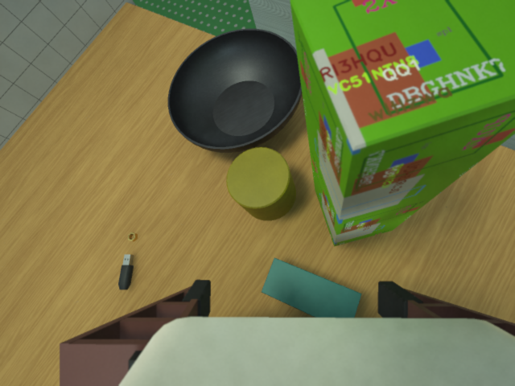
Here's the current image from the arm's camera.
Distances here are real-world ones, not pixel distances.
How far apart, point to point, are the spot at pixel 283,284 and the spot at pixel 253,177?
0.10m
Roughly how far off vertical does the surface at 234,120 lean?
90 degrees
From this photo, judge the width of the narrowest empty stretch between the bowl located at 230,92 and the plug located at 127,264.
0.15m
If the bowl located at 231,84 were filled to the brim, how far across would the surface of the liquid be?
0.16m
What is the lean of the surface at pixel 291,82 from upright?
46 degrees
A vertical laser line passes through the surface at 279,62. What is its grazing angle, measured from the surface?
44 degrees
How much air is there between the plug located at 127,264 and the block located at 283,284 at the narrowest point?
0.16m
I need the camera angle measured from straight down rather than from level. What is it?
23 degrees
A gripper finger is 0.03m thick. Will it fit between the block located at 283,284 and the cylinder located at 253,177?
yes
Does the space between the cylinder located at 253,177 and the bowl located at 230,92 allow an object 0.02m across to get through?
no
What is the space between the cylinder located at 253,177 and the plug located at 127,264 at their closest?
0.14m
